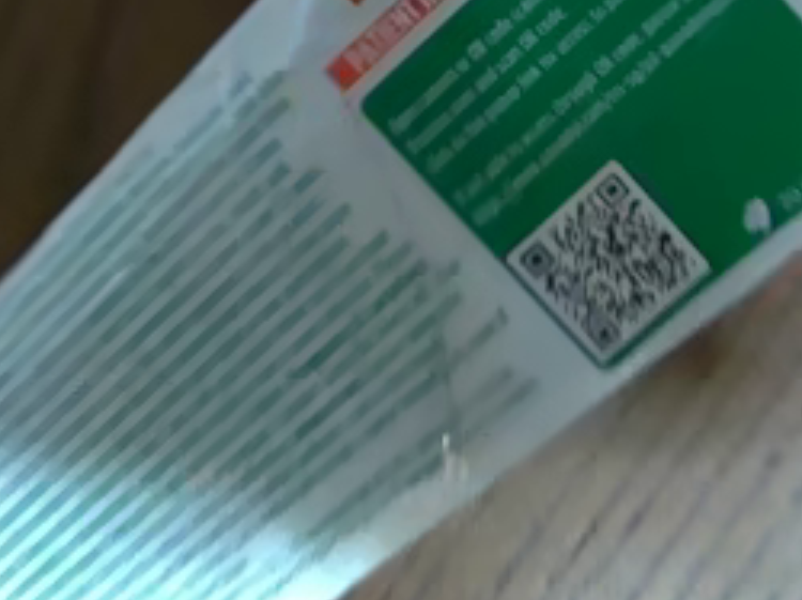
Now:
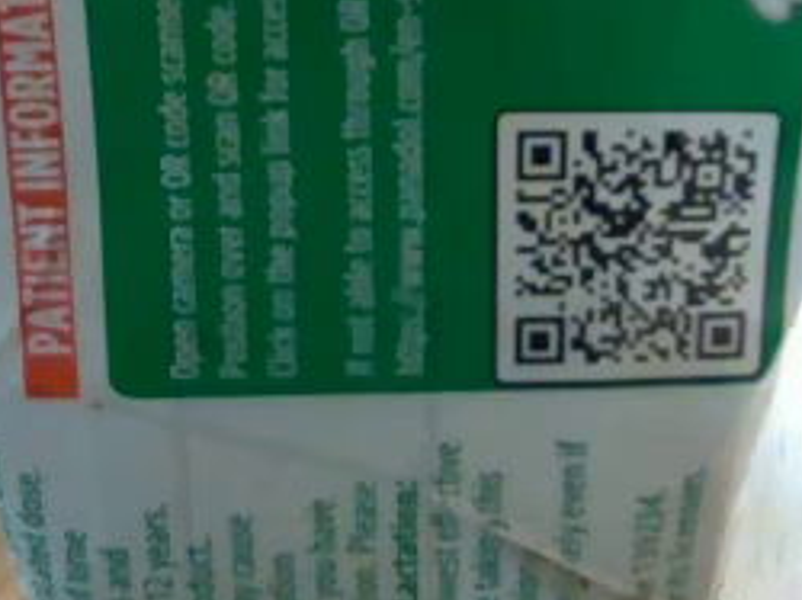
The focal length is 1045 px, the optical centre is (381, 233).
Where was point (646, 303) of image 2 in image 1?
moved
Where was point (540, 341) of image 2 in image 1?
moved
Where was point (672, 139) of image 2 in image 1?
moved
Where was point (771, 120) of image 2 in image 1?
moved
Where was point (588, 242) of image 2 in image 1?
moved
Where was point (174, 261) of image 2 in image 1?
moved
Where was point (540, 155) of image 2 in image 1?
moved
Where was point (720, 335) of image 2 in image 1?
moved
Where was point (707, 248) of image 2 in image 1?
moved
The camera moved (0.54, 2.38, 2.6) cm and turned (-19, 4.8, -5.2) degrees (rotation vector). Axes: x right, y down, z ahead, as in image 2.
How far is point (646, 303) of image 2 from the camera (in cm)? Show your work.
In image 1: it moved, so can't triangulate
Depth ≈ 5.8 cm
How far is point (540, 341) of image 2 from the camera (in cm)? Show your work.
In image 1: it moved, so can't triangulate
Depth ≈ 5.9 cm
